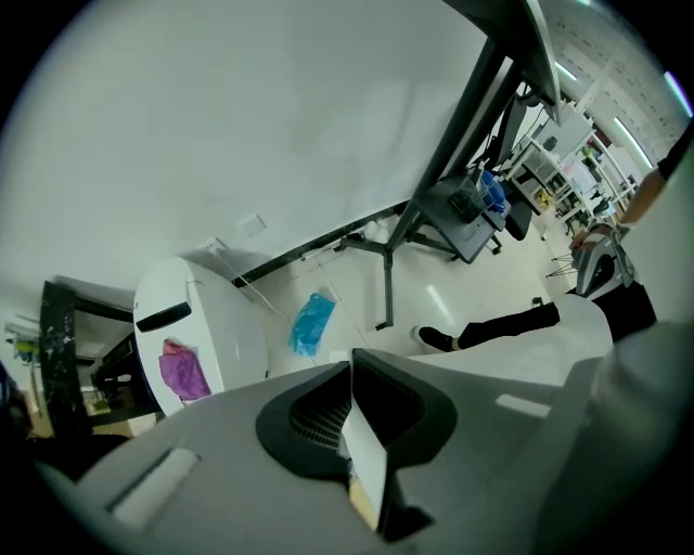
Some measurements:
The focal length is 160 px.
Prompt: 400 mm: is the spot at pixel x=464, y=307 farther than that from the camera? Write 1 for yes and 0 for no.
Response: 1

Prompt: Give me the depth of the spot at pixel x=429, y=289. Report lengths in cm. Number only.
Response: 98.7

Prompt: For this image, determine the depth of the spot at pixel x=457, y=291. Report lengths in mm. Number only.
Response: 1002

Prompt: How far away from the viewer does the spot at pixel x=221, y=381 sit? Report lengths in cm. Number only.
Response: 34.3

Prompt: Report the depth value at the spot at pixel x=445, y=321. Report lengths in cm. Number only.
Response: 92.5

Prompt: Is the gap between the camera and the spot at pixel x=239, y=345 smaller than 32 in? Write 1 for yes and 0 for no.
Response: 1

